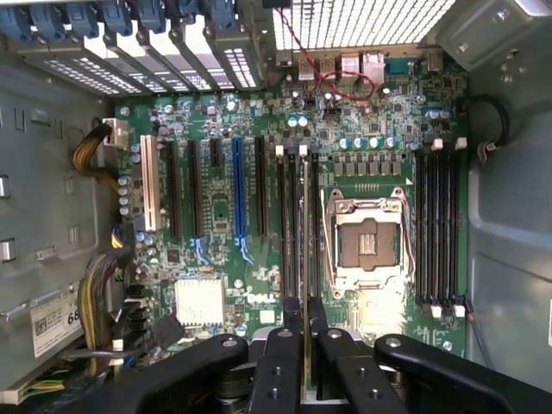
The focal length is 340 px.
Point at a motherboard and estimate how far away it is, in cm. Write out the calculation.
Position in the image: (294, 189)
Edge pixels: (120, 207), (466, 207)
Apparent span = 466 - 120 = 346 px
Physical span ≈ 31.7 cm
Depth = focal length * physical span / apparent span = 340 * 31.7 / 346 = 31.2 cm
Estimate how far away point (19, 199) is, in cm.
21.3
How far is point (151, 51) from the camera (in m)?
0.216
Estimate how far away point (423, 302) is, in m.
0.306
